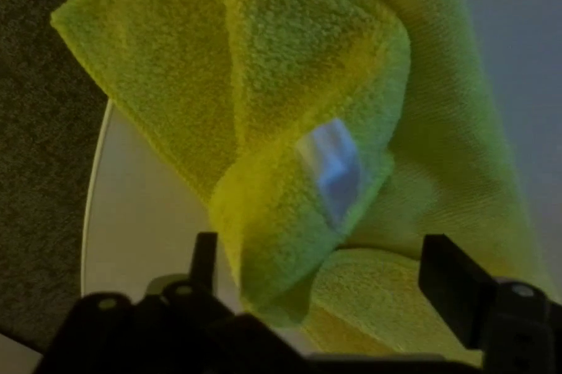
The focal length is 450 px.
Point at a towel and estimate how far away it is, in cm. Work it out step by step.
Location: (310, 57)
Edge pixels: (211, 223), (476, 43)
Size in pixels = √((476 - 211)² + (223 - 43)²) = 320 px
Actual size ≈ 12.8 cm
Depth = focal length × actual size / size in pixels = 450 × 12.8 / 320 = 18.0 cm
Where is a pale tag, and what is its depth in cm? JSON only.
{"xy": [334, 169], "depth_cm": 17.3}
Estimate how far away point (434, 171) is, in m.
0.210
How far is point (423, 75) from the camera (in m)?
0.178
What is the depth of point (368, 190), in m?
0.192
